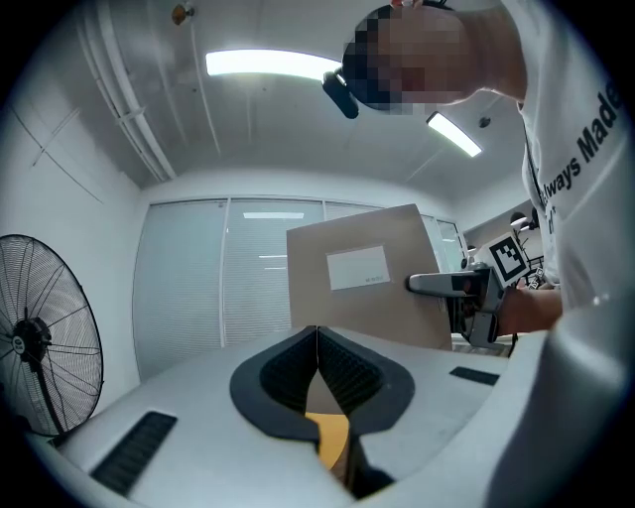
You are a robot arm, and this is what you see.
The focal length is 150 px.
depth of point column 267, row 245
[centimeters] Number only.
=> 152
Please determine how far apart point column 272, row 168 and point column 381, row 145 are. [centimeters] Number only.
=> 196
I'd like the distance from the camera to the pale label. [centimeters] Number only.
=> 22
